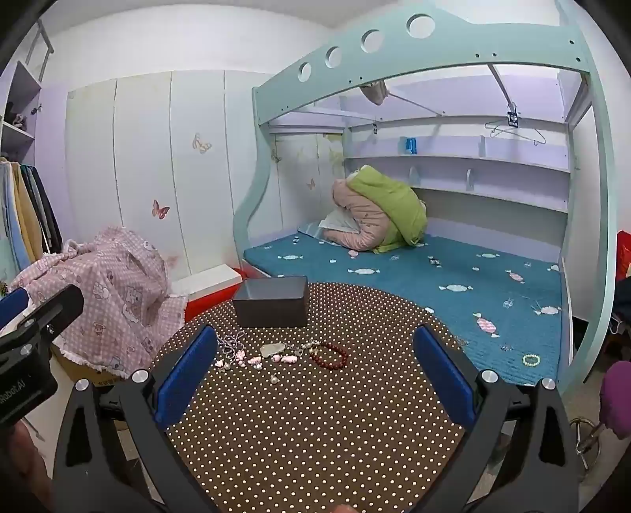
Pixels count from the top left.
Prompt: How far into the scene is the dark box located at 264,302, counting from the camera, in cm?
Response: 44.8 cm from the camera.

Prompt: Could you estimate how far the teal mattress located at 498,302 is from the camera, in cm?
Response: I'd estimate 84.3 cm.

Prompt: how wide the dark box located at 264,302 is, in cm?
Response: 14.9 cm

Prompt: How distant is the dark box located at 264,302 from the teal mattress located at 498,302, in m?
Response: It's about 0.998 m.

